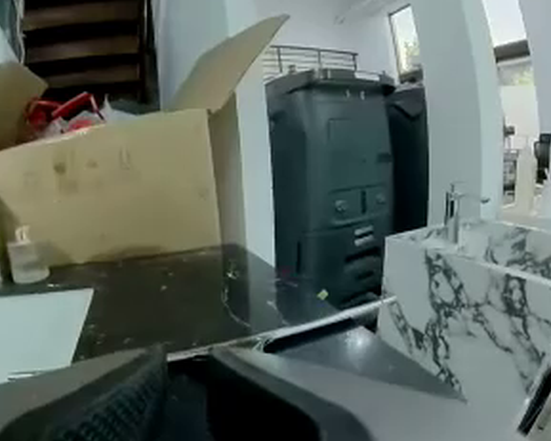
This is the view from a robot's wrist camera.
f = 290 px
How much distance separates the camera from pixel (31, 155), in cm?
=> 38.5 centimetres or so.
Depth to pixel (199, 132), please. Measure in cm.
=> It's 52.2 centimetres away.
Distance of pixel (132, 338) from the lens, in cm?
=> Maybe 27.6 centimetres.
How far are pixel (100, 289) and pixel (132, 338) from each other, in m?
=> approx 0.167 metres
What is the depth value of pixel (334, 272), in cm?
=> Approximately 117.4 centimetres.
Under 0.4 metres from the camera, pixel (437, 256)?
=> no
